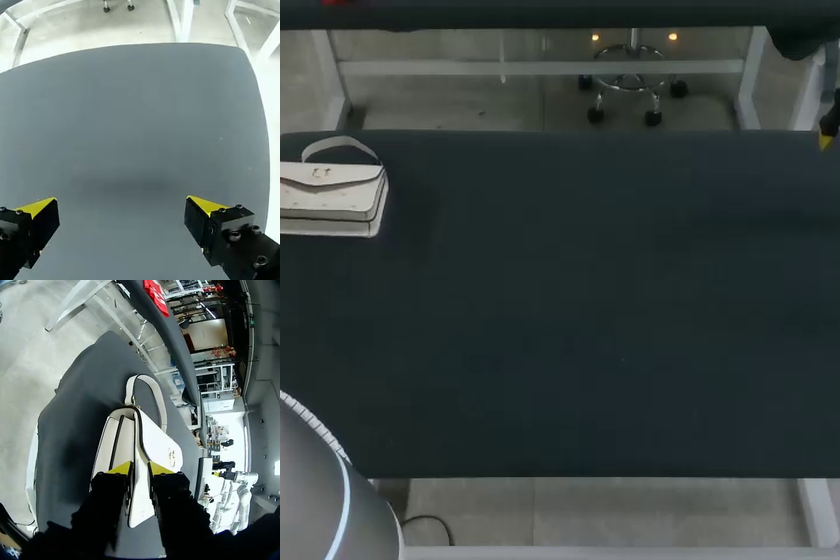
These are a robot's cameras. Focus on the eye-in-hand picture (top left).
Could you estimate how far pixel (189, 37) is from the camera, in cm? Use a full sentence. The camera sees pixel (189, 37) at a depth of 110 cm.
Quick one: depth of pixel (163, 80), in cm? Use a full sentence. Pixel (163, 80) sits 28 cm from the camera.
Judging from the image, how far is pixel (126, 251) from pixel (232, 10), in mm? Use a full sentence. Pixel (126, 251) and pixel (232, 10) sit about 1650 mm from each other.
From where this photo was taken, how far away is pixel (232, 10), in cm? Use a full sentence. In this image, the depth of pixel (232, 10) is roughly 101 cm.
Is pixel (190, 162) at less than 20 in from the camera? Yep
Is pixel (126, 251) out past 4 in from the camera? Yep
